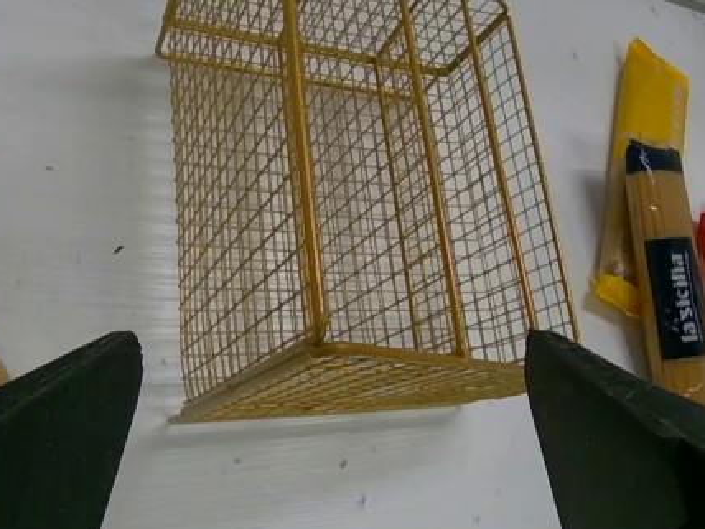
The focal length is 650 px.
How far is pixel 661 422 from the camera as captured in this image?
8.8cm

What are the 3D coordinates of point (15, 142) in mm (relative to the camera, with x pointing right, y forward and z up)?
(-200, 382, 72)

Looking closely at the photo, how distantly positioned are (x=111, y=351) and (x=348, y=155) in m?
0.364

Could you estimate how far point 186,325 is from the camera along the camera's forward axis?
0.393m

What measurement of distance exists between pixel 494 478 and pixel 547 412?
0.352 m

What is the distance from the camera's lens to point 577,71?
0.646 m

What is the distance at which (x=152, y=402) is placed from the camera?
372 millimetres

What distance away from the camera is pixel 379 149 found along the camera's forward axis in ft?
1.628

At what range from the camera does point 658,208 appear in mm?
554

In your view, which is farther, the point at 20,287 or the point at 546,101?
the point at 546,101

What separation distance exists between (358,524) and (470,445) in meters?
0.103

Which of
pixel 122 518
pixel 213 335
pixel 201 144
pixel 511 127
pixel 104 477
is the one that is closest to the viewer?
pixel 104 477

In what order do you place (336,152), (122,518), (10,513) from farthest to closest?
1. (336,152)
2. (122,518)
3. (10,513)

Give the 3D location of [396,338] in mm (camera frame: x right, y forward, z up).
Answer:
(30, 451, -52)

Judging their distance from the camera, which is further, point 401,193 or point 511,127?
point 511,127

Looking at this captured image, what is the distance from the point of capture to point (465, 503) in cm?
44.2

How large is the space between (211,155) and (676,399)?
37.0 centimetres

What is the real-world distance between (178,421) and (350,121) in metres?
0.253

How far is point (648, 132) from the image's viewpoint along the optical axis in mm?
629

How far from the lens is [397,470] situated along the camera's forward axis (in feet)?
1.400

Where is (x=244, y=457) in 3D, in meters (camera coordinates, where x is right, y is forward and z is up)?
(-0.065, 0.385, -0.116)

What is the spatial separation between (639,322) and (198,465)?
405 millimetres
